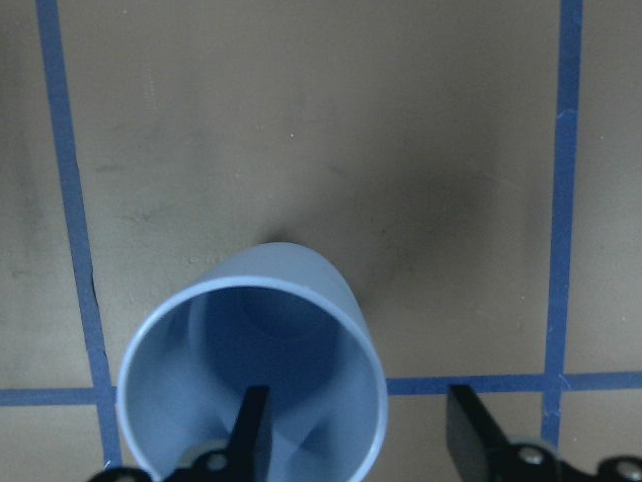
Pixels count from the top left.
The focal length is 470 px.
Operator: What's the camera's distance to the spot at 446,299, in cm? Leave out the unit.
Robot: 23.6
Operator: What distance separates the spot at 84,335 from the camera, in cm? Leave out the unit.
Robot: 24.4
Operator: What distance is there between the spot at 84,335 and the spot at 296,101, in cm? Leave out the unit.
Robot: 16.1
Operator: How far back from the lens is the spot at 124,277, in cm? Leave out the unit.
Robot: 23.8
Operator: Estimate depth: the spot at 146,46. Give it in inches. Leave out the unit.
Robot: 8.5
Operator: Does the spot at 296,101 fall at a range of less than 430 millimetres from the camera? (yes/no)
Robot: yes
